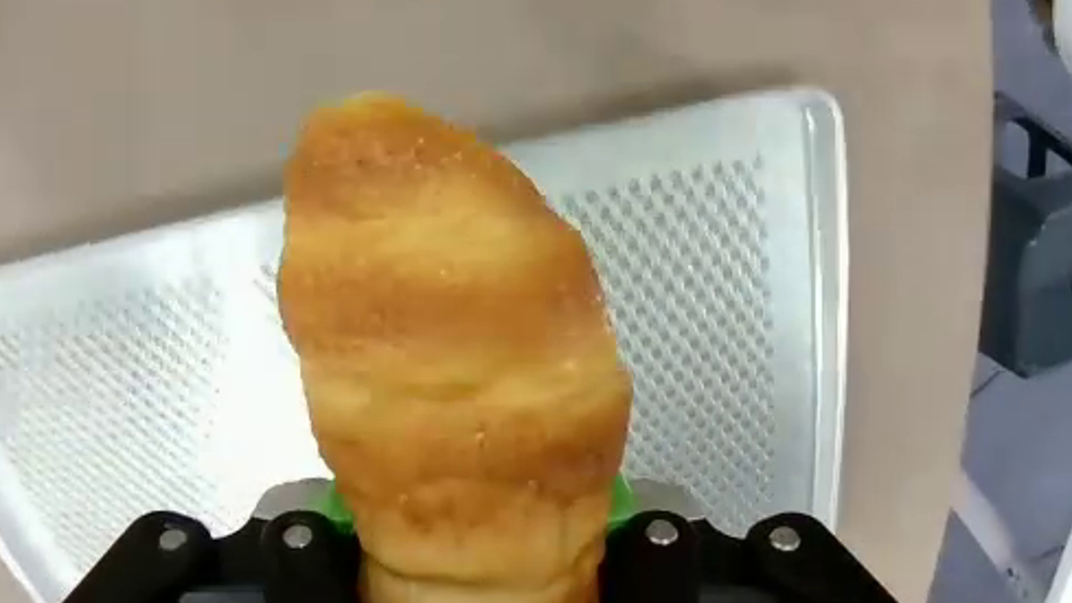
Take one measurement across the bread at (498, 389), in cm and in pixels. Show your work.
Physical size ≈ 4.2 cm
Edge pixels: (316, 436), (620, 359)
Size in pixels = √((620 − 316)² + (436 − 359)²) = 314 px
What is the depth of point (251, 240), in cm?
28.4
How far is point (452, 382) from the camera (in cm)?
9.5
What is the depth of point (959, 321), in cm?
32.1
